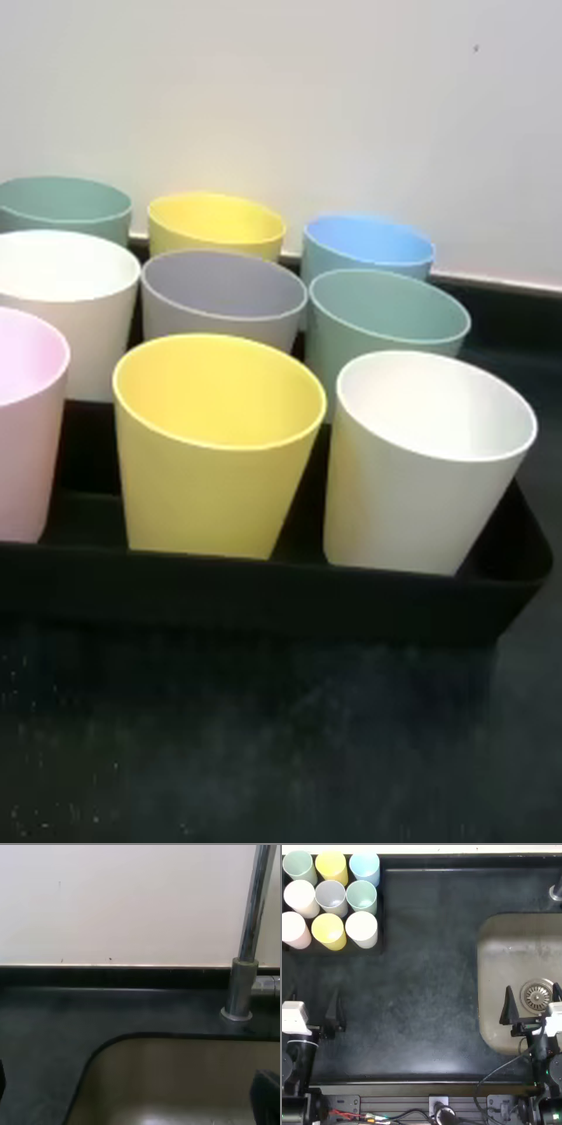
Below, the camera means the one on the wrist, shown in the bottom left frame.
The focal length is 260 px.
The horizontal offset in the image from the tool tip to the faucet at (x=253, y=931) is 0.172 m right.
Looking down the gripper's axis, the fingertips are behind the faucet at (x=253, y=931) by 0.287 m.
